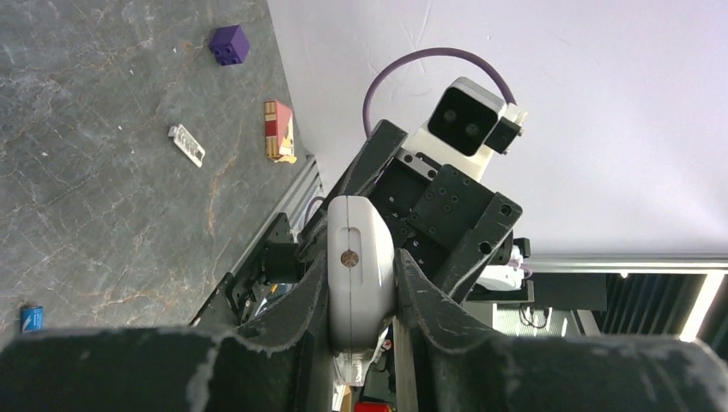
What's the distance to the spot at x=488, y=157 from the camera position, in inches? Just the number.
10.6
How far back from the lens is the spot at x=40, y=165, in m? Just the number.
0.267
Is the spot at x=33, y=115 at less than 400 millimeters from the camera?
Yes.
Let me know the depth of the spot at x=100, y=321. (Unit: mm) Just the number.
308
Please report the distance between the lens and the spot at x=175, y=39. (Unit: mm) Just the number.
405
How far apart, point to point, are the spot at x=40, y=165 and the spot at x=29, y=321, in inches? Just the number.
4.3
